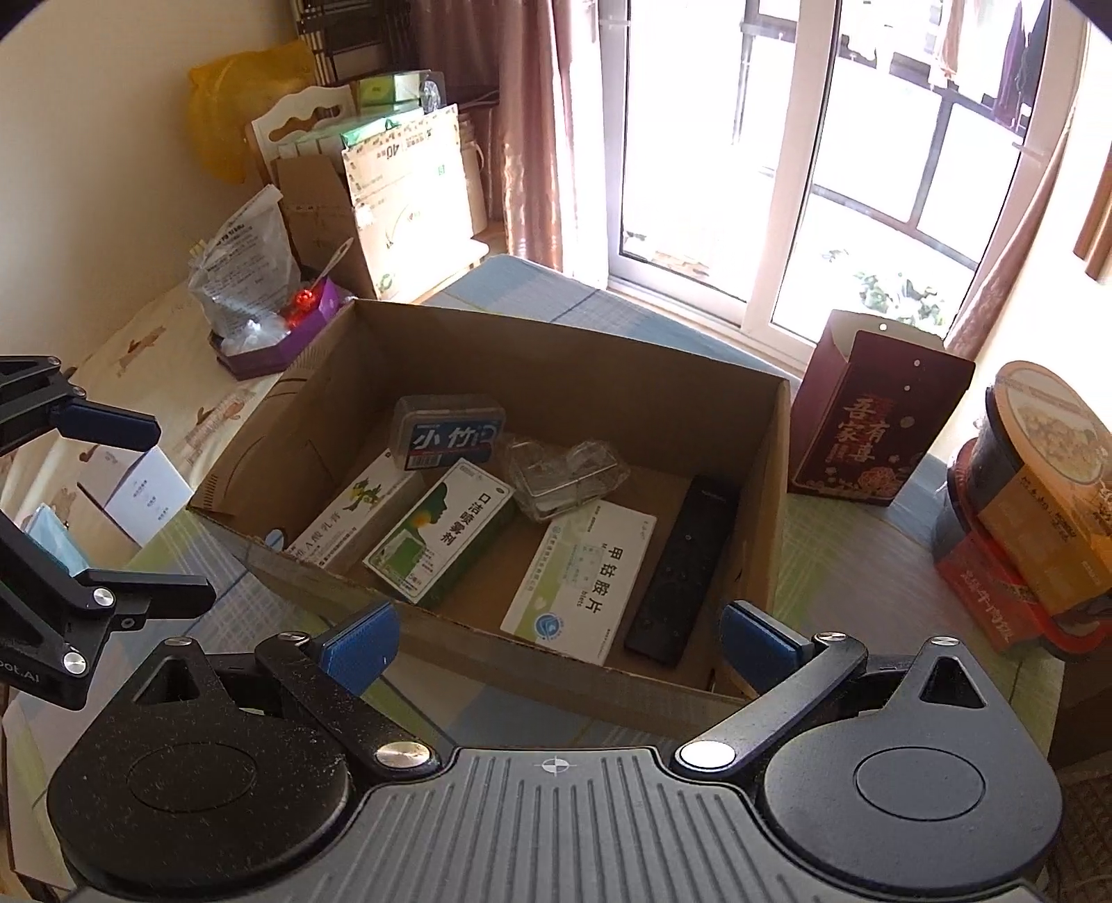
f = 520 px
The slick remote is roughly 1.6 inches across.
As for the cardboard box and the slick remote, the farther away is the slick remote.
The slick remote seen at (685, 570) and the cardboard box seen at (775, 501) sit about 4.5 inches from each other.
